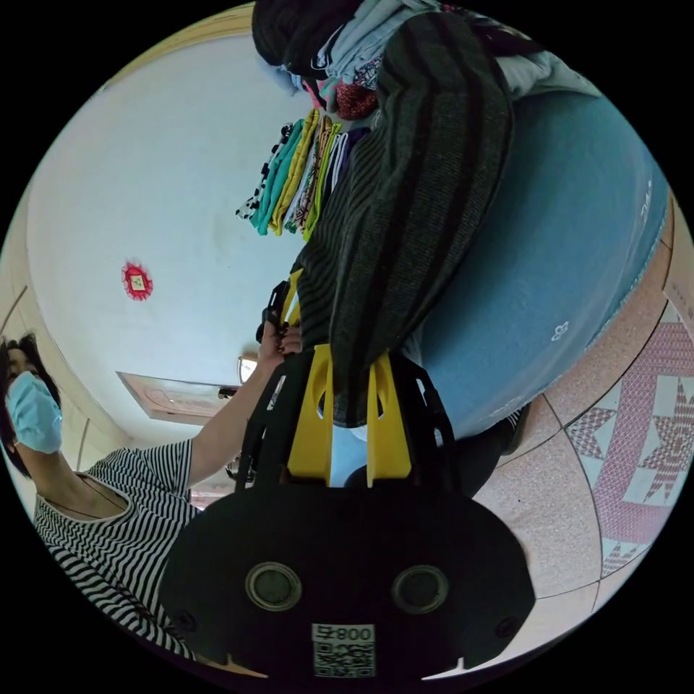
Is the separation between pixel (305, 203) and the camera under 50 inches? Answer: Yes
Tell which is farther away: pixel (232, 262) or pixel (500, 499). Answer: Pixel (232, 262)
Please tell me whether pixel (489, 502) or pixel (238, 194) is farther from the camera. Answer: Pixel (238, 194)
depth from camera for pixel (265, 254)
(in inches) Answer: 41.1 inches
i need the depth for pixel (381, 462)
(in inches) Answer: 2.5 inches
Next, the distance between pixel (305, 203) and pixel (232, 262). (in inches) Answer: 31.0 inches
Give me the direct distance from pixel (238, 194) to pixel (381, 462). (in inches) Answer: 48.9 inches
